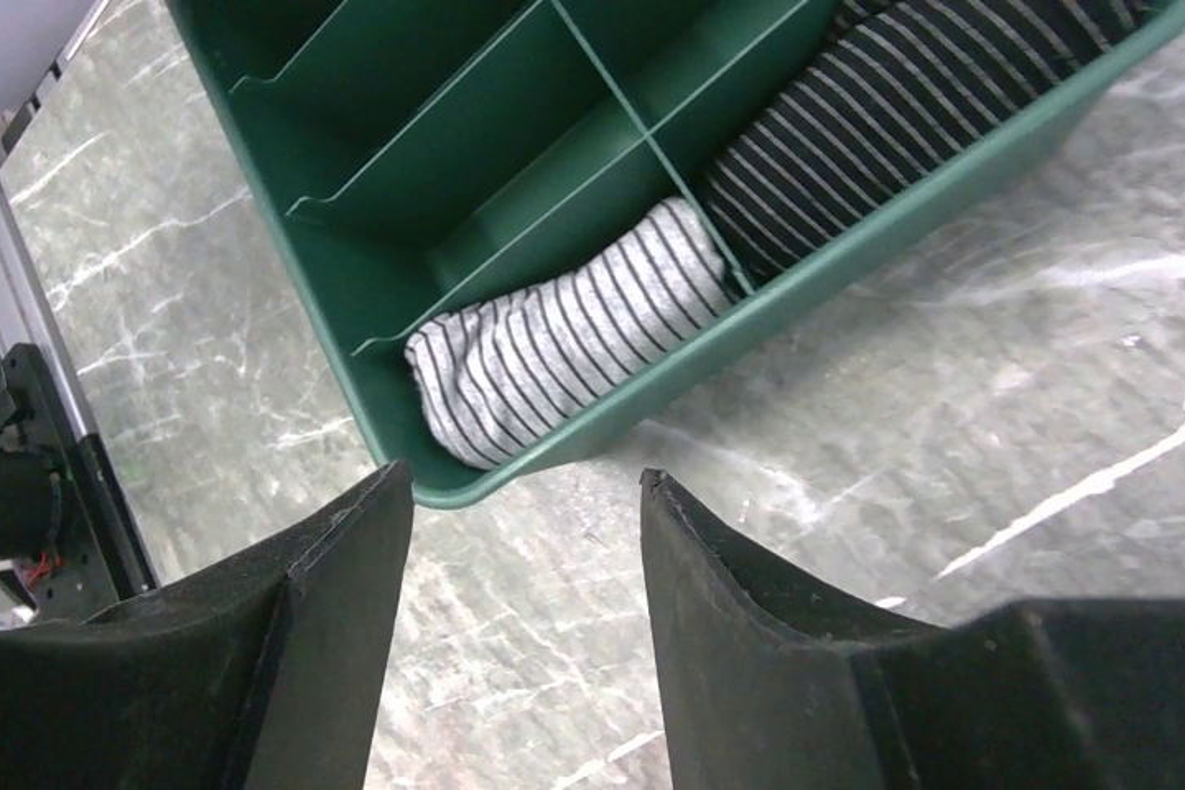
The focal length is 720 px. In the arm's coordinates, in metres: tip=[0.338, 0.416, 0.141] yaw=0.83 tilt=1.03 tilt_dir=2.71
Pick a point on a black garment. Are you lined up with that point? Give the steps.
Black garment: pixel (935, 69)
Going straight down, the gripper lands at: (693, 470)
Offset right in the picture ≈ 0.081 m
Offset up in the picture ≈ 0.103 m
Picture right, in the arm's axes = (cos(yaw), sin(yaw)) = (cos(0.83), sin(0.83)) = (0.675, 0.738)
Picture up, in the arm's axes = (-sin(yaw), cos(yaw)) = (-0.738, 0.675)
Move = offset right · picture right + offset up · picture up = 0.081 · (0.675, 0.738) + 0.103 · (-0.738, 0.675) = (-0.021, 0.129) m
Goal = tip + move = (0.338, 0.416) + (-0.021, 0.129) = (0.317, 0.545) m
Length of the move = √((-0.021)² + 0.129²) = 0.131 m
Lined up (within 0.02 m)? 0.131 ≥ 0.02, so no
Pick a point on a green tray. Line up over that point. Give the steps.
Green tray: pixel (466, 132)
Going straight down, the gripper lands at: (693, 470)
Offset right in the picture ≈ -0.066 m
Offset up in the picture ≈ 0.121 m
Picture right, in the arm's axes = (cos(yaw), sin(yaw)) = (cos(0.83), sin(0.83)) = (0.675, 0.738)
Picture up, in the arm's axes = (-sin(yaw), cos(yaw)) = (-0.738, 0.675)
Move = offset right · picture right + offset up · picture up = -0.066 · (0.675, 0.738) + 0.121 · (-0.738, 0.675) = (-0.134, 0.033) m
Goal = tip + move = (0.338, 0.416) + (-0.134, 0.033) = (0.204, 0.449) m
Length of the move = √((-0.134)² + 0.033²) = 0.138 m
Already lined up (within 0.02 m)? 0.138 ≥ 0.02, so no
